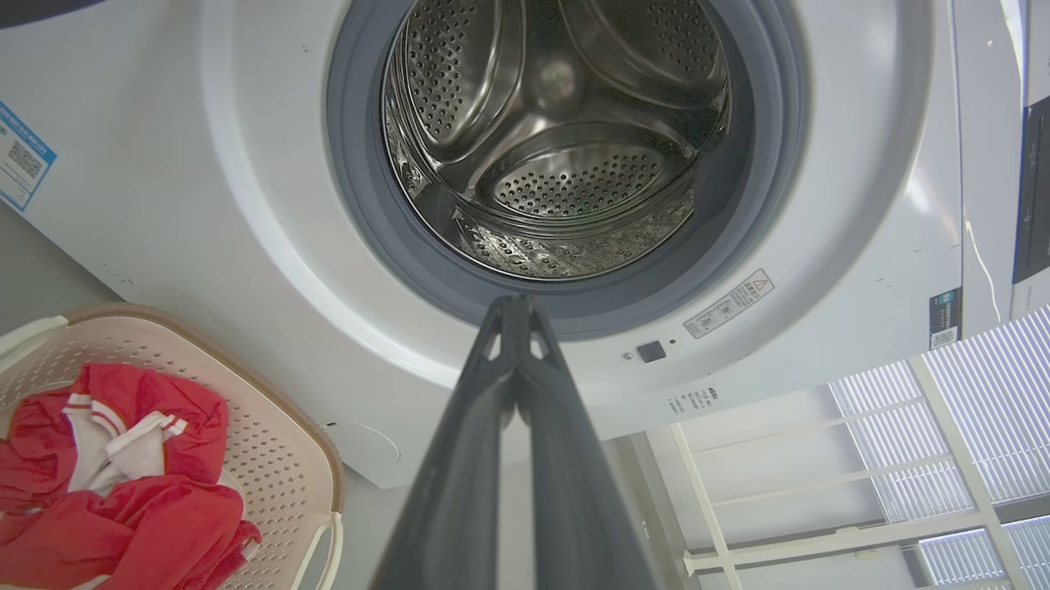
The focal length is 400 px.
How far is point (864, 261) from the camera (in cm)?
30.4
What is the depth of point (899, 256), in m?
0.299
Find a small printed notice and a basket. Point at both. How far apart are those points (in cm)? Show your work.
Small printed notice: at (752, 289), depth ≈ 35.0 cm
Basket: at (282, 461), depth ≈ 43.6 cm
Gap across the image ≈ 50.4 cm
Depth gap = 43.6 − 35.0 = 8.6 cm
Distance = √(gap across the image² + depth gap²) = √(50.4² + 8.6²) = 51.1 cm
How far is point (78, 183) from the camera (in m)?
0.330
